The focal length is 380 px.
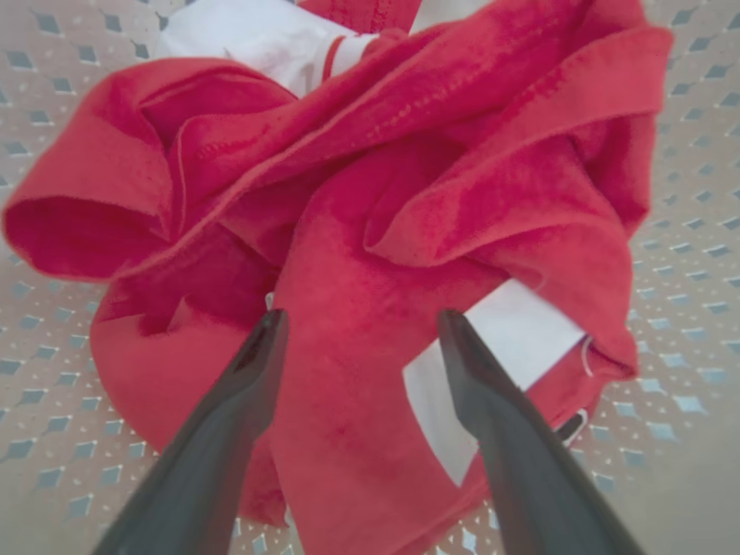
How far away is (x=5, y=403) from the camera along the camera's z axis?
13.9cm

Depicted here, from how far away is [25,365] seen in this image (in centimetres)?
15.1

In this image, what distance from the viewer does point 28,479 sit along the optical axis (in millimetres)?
131

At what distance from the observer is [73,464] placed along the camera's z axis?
0.461 ft

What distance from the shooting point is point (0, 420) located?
134mm
